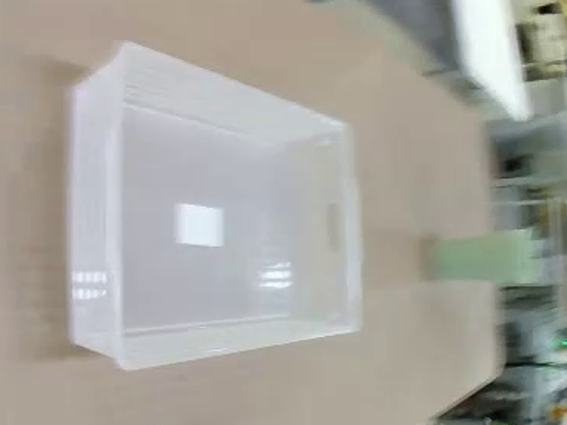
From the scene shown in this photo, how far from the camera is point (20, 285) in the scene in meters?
0.350

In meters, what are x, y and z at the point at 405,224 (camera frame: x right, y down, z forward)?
(0.180, 0.016, 0.810)

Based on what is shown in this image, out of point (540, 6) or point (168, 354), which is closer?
point (168, 354)

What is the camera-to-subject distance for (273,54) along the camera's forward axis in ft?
1.955

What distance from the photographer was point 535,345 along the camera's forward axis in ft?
7.432

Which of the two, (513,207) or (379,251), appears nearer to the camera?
(379,251)

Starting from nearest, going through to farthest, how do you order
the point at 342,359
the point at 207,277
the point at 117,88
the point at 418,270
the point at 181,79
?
the point at 117,88 < the point at 181,79 < the point at 207,277 < the point at 342,359 < the point at 418,270

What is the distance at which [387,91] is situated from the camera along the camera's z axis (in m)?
0.806

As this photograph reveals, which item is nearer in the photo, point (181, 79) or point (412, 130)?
point (181, 79)

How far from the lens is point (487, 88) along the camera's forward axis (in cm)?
136.3

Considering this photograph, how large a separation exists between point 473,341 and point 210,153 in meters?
0.727

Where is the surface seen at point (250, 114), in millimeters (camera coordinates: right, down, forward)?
(-30, -90, 505)

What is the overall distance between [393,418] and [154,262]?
0.458 m

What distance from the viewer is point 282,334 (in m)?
0.462

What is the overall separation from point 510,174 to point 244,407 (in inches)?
163.24

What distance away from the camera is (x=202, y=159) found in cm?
50.1

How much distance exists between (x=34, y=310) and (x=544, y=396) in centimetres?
234.0

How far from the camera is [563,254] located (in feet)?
7.592

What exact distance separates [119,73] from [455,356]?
78.7 centimetres

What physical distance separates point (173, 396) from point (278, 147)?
0.280 metres

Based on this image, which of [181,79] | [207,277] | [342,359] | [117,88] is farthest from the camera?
[342,359]

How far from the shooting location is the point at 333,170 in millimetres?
560

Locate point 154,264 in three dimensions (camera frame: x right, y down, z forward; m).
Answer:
(-0.105, 0.041, 0.445)
